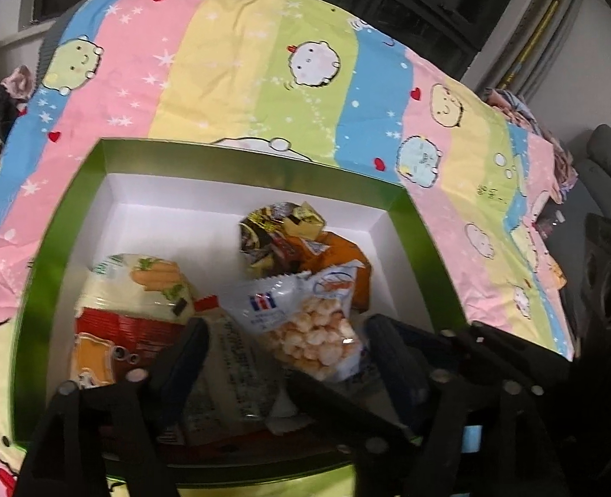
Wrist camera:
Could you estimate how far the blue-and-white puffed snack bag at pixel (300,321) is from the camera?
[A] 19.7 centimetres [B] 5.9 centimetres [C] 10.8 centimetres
[C] 10.8 centimetres
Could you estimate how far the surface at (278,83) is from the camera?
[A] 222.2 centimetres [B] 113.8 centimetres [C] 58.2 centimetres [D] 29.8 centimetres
[D] 29.8 centimetres
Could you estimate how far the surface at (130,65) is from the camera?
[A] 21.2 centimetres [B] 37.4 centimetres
[A] 21.2 centimetres
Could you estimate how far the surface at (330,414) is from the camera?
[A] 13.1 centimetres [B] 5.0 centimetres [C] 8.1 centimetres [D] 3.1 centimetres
[C] 8.1 centimetres
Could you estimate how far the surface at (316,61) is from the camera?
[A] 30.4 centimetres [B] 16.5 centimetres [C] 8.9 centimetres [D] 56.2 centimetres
[A] 30.4 centimetres
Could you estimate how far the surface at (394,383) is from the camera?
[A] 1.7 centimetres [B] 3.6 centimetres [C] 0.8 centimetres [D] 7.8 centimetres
[D] 7.8 centimetres
